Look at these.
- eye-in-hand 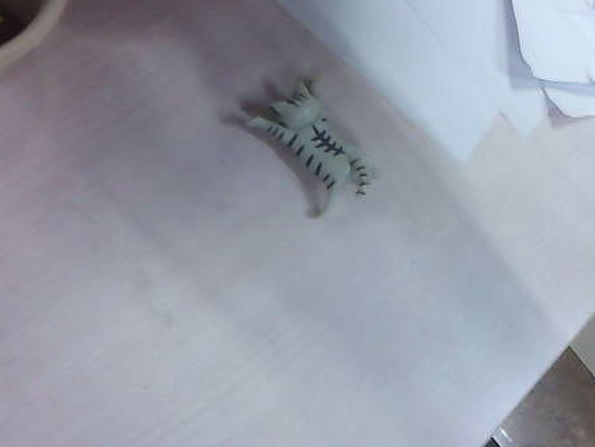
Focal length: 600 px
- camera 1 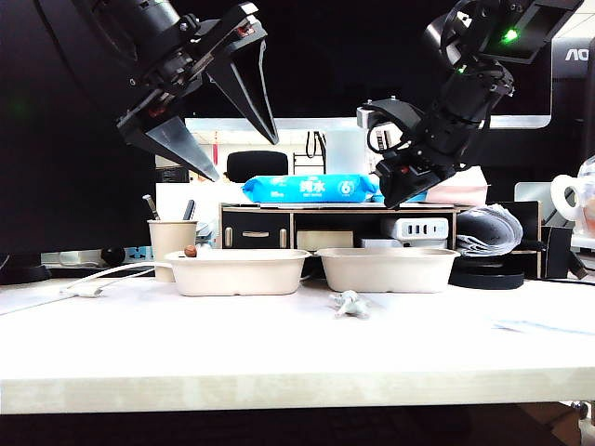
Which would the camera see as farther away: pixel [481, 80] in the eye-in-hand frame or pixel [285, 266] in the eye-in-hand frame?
pixel [481, 80] in the eye-in-hand frame
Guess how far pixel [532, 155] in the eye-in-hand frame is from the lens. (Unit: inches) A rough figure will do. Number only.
12
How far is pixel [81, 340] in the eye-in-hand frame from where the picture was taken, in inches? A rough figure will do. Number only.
9
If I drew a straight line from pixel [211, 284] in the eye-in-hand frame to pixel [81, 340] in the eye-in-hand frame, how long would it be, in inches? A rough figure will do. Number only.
2
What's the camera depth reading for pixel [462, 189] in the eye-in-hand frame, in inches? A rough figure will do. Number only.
11
